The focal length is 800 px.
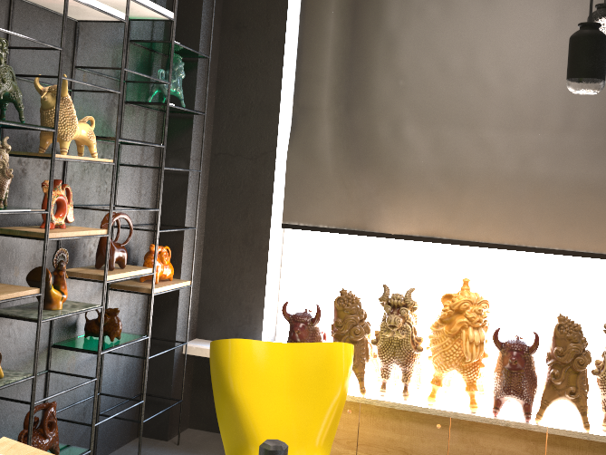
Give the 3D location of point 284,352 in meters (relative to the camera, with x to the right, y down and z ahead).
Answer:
(-0.08, 0.55, 3.61)

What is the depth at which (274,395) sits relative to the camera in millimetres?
3543

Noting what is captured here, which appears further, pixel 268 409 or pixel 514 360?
pixel 514 360

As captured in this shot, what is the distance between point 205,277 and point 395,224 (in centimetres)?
125

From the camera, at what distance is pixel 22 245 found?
11.7ft

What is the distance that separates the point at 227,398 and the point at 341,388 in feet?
1.63

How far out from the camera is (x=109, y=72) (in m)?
4.11

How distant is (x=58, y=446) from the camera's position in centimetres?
365

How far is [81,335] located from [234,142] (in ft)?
5.06

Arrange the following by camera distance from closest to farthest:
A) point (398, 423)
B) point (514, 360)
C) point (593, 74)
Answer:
point (593, 74) < point (514, 360) < point (398, 423)

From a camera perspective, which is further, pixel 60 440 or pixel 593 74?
pixel 60 440

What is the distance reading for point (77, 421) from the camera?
4.19 meters

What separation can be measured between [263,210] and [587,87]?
27.1m

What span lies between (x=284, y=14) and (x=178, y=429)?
8.40ft

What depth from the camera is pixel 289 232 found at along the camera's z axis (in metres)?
5.19

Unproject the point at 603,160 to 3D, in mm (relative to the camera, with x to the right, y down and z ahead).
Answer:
(1637, -364, 4369)

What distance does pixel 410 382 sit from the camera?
4.15 metres

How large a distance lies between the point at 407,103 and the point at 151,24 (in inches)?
60.9

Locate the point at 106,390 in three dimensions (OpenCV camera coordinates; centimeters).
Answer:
(-107, 88, 444)

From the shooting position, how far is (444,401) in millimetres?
4175

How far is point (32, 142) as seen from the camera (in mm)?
3556

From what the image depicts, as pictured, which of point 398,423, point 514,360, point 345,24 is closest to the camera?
point 514,360

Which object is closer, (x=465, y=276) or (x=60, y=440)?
(x=60, y=440)
